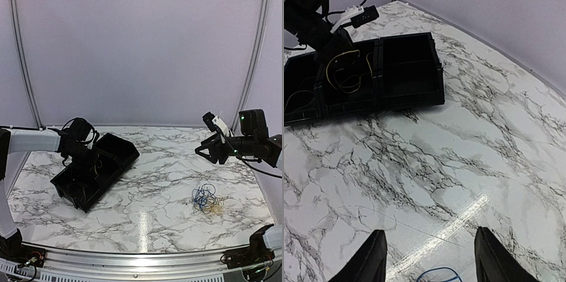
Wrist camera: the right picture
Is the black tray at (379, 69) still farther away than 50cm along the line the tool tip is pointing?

No.

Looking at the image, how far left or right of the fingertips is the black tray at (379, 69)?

Left 9.3cm.

